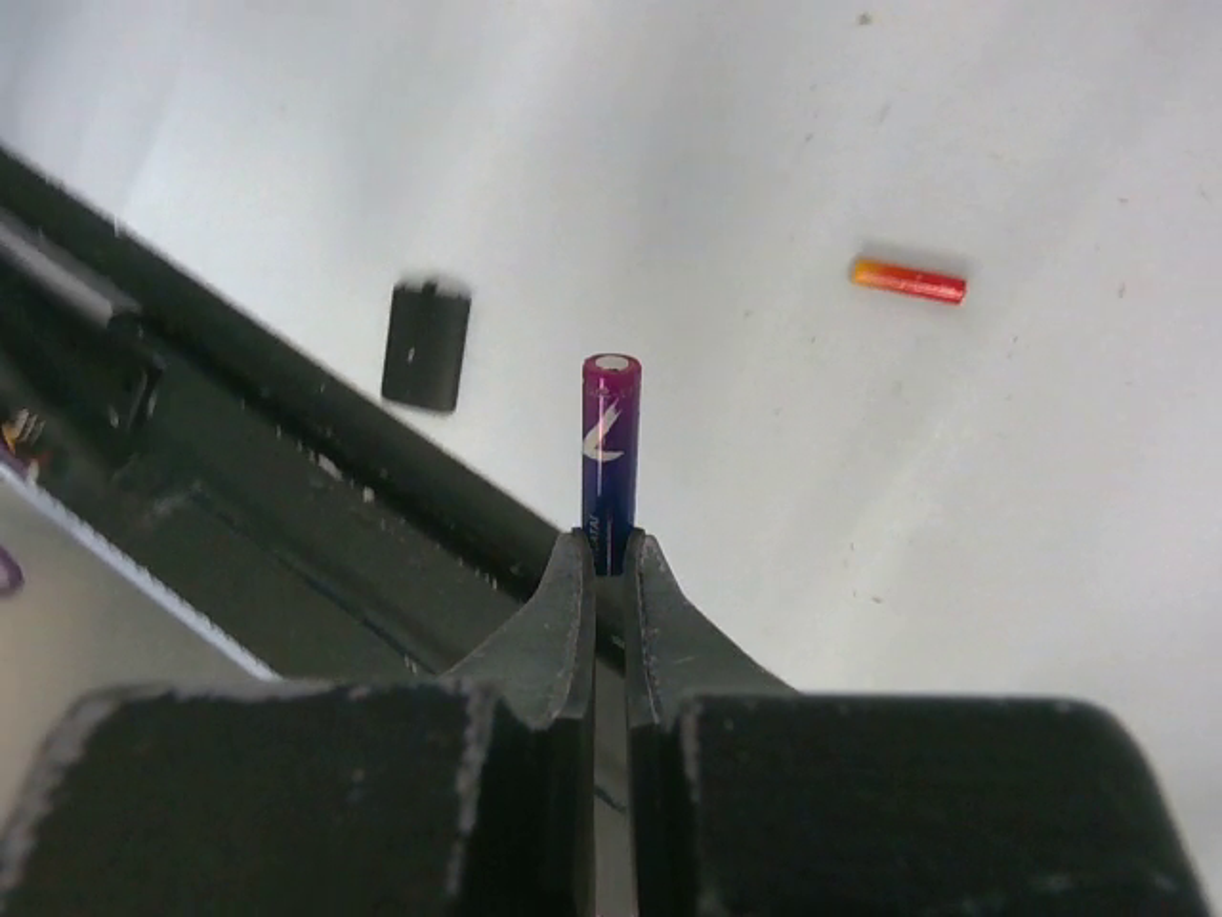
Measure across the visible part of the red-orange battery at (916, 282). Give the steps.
Real size ≈ 4.4 cm
Edges: (852, 269), (964, 293)
Size in the image = √((964 - 852)² + (293 - 269)²) = 115 px
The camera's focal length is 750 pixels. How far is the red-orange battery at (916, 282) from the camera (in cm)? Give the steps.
Depth = focal length × real size / size in the image = 750 × 4.4 / 115 = 28.7 cm
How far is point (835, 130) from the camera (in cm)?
29.9
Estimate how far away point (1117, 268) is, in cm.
28.1
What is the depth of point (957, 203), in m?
0.292
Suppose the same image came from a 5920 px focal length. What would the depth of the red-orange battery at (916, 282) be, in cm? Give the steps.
Depth = focal length × real size / size in the image = 5920 × 4.4 / 115 = 226.5 cm
